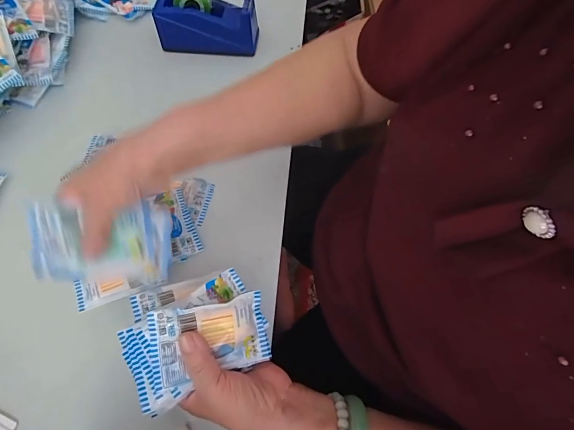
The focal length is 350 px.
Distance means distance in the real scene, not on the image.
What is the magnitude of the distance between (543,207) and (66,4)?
2.181ft

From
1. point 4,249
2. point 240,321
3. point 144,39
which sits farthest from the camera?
point 144,39

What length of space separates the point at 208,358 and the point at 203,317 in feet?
0.108

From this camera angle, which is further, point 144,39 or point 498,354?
point 144,39

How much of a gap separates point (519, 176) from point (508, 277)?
0.060 metres

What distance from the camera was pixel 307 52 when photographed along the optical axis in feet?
1.146

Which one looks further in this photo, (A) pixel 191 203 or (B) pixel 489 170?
(A) pixel 191 203

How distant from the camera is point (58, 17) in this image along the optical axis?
50.2 centimetres

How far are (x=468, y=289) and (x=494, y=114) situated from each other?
111 millimetres

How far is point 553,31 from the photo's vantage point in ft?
0.691

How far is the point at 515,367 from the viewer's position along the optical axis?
212mm

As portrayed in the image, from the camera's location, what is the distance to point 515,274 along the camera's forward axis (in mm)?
223

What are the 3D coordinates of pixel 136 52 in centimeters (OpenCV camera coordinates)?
(-25.9, -27.8, 56.8)

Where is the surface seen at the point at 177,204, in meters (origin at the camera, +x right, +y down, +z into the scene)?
(-0.135, -0.013, 0.412)

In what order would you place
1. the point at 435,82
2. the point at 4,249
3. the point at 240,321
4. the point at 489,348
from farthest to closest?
the point at 4,249 → the point at 240,321 → the point at 435,82 → the point at 489,348

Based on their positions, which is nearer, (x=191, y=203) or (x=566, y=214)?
(x=566, y=214)

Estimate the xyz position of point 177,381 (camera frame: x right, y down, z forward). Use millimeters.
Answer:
(-93, 139, 282)

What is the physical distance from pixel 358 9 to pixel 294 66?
70.9cm

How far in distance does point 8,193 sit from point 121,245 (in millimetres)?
247

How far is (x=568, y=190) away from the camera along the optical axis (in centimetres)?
20.1

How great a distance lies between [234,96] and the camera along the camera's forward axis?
33.2cm

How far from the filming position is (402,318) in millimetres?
276

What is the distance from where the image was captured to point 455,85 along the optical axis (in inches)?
10.13
